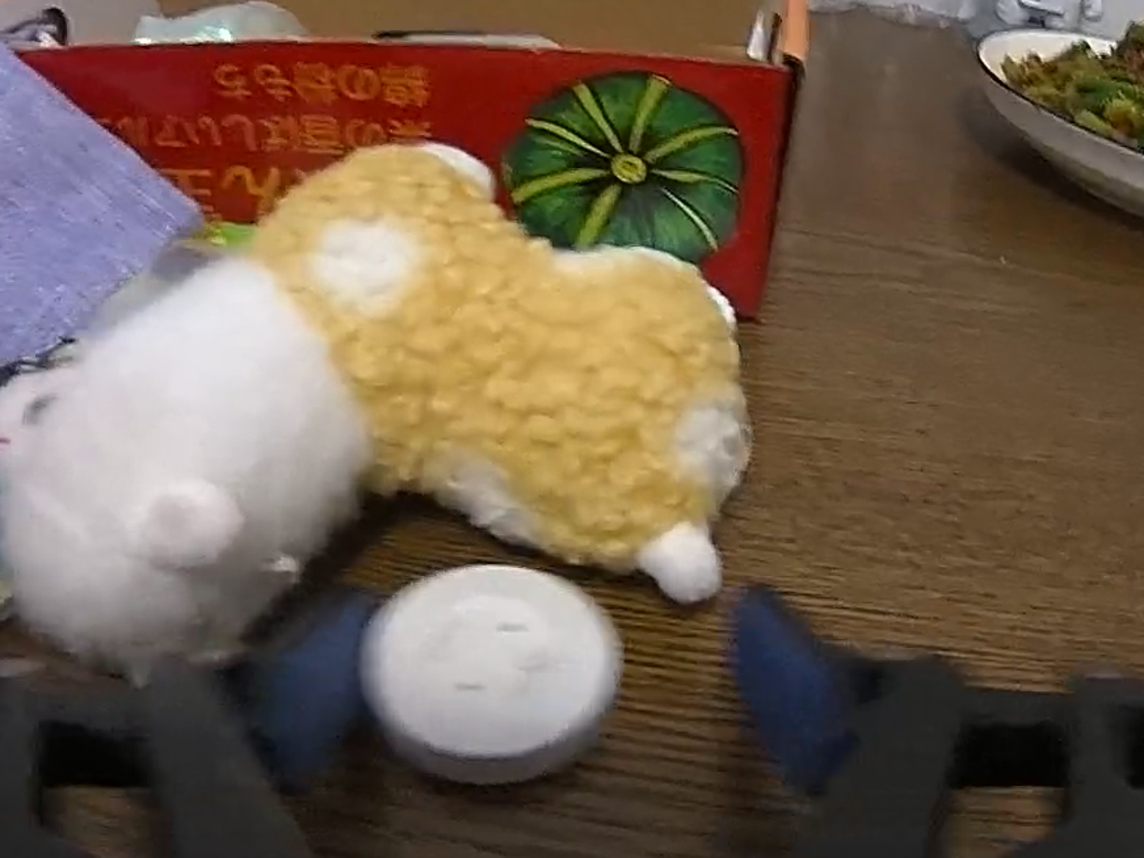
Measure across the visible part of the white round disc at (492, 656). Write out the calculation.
True span ≈ 3.1 cm
Opposite edges: (492, 564), (492, 785)
Span in pixels = 785 − 564 = 221 px
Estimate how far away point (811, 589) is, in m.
0.18
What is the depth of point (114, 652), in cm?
13.1
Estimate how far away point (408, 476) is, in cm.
17.5
